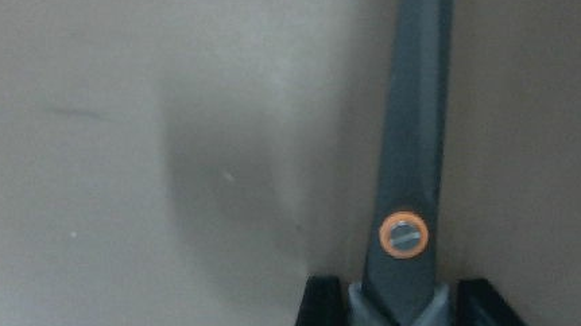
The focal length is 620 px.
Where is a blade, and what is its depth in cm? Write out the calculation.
Position in the image: (399, 284)
Opposite edges: (389, 82), (446, 86)
Apparent size = √((446 − 389)² + (86 − 82)²) = 57 px
Actual size ≈ 1.2 cm
Depth = focal length × actual size ÷ apparent size = 620 × 1.2 ÷ 57 = 13.1 cm
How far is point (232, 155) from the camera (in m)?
0.14
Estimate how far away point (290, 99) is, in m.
0.14
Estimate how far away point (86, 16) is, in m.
0.14
